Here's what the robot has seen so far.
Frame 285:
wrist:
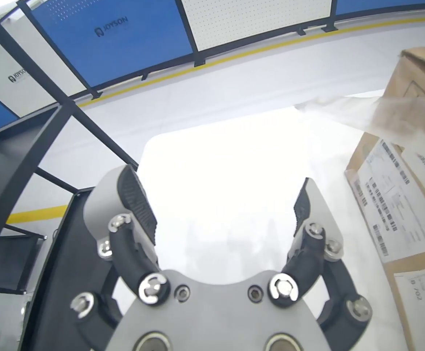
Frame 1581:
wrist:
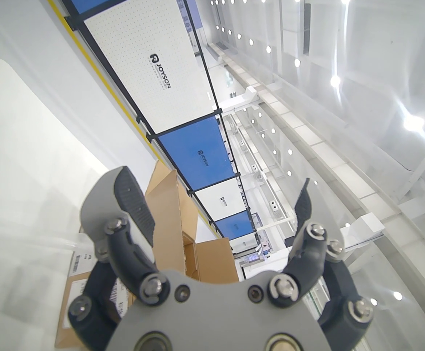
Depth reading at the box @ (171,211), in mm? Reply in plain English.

The distance between the lens and the box @ (171,211) is 290 mm.

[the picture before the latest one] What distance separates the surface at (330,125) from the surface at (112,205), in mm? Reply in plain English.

From the surface at (330,125) to the surface at (112,205) it is 336 mm.

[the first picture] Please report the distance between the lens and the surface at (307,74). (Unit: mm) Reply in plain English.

From where the picture was taken, the surface at (307,74) is about 1413 mm away.

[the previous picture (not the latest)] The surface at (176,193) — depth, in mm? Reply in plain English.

The camera depth at the surface at (176,193) is 304 mm.

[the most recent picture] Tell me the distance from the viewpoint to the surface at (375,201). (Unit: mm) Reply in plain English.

The photo places the surface at (375,201) at a depth of 6798 mm.

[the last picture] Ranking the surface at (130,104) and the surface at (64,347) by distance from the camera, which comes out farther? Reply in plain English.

Of the surface at (130,104) and the surface at (64,347), the one with the larger depth is the surface at (130,104).

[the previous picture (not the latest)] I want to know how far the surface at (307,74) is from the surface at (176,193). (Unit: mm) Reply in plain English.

A string stretched from the surface at (307,74) to the surface at (176,193) would measure 1676 mm.

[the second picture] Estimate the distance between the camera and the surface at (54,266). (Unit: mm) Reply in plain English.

From where the picture was taken, the surface at (54,266) is about 320 mm away.

